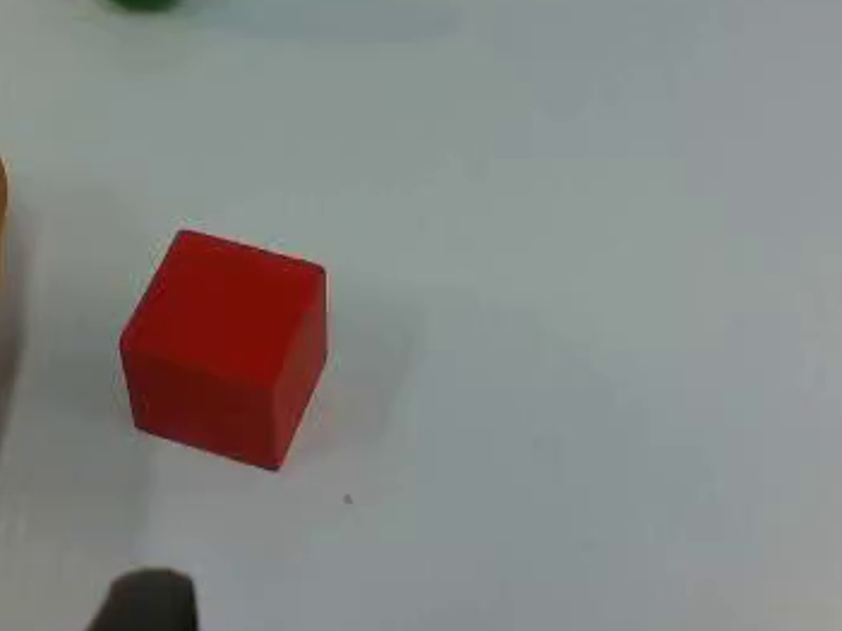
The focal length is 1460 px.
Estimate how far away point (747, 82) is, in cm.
56.1
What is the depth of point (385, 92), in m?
0.565
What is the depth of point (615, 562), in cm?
43.3
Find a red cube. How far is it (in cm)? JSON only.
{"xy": [224, 344], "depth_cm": 42.8}
